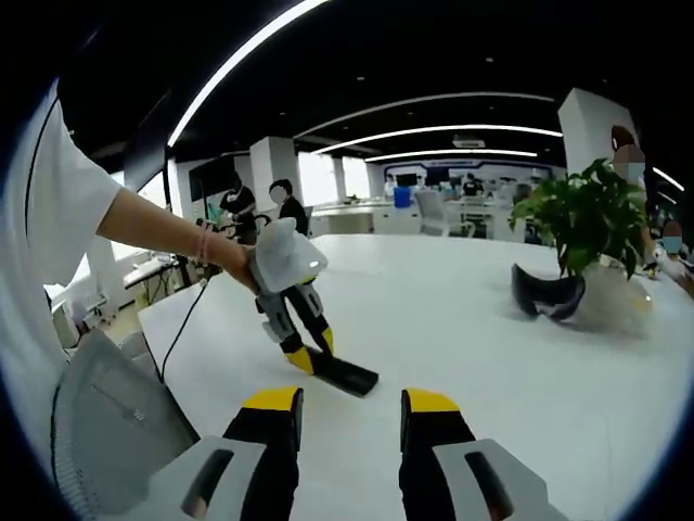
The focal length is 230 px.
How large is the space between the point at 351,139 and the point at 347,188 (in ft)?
3.813

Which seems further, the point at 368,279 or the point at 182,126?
the point at 182,126

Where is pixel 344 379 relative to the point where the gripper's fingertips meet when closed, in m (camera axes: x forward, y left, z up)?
(0.151, 0.017, -0.076)

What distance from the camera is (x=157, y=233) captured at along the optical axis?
7.84 inches

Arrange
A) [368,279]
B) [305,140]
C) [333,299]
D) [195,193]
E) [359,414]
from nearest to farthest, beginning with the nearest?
[359,414] → [333,299] → [368,279] → [195,193] → [305,140]

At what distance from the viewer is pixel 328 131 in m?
3.989

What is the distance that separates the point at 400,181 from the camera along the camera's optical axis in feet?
16.119

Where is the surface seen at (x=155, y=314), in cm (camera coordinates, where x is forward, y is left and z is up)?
(54.1, 62.8, -11.7)

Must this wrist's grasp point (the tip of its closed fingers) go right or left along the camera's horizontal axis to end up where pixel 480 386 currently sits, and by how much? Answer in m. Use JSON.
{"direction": "right", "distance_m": 0.158}

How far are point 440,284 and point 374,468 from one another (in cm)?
45.9

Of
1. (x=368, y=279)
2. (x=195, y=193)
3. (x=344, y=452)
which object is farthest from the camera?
(x=195, y=193)

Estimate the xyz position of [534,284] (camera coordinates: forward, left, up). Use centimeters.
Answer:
(36.0, -38.3, -1.4)

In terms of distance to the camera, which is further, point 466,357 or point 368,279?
point 368,279

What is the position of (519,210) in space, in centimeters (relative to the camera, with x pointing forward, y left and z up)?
(41.5, -40.6, 16.2)

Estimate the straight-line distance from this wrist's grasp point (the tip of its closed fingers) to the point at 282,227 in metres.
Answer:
0.167

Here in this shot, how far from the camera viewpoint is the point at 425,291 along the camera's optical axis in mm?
516

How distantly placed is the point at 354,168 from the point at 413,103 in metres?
2.343

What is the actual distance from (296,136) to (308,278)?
4454mm

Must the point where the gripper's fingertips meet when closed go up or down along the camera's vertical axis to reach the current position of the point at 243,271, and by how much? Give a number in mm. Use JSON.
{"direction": "up", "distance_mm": 63}

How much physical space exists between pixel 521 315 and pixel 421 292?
0.779 ft

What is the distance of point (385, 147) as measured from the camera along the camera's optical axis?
475.6 cm

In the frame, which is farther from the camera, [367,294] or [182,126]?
[182,126]

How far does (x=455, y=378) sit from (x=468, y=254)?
621 mm

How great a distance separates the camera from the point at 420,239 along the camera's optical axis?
1040 millimetres

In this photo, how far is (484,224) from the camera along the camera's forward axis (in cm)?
237.2

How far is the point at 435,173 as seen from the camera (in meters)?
4.753

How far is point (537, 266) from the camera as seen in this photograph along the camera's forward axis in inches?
22.38
